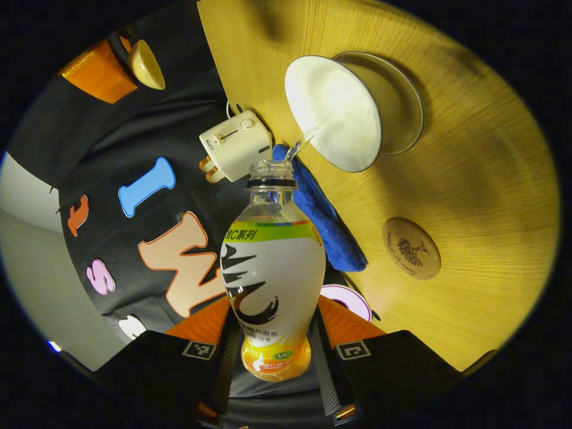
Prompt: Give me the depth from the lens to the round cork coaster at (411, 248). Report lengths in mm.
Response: About 193 mm.

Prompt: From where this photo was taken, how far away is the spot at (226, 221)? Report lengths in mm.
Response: Around 654 mm.

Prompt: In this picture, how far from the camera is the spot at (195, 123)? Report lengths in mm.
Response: Around 719 mm.

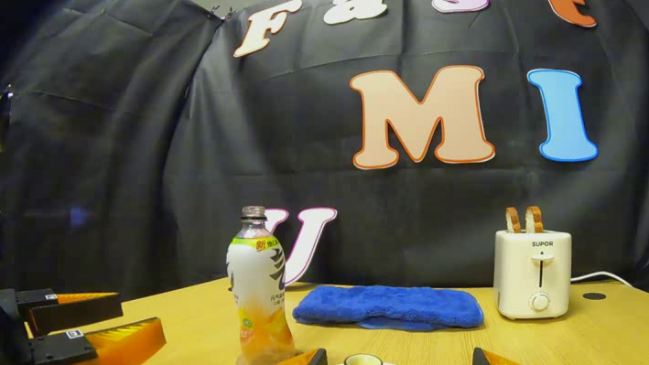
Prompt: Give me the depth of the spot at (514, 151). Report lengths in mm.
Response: About 637 mm.

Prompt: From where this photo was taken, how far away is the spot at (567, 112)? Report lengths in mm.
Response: Around 571 mm.

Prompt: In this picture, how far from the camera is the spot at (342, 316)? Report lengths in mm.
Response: Around 447 mm.

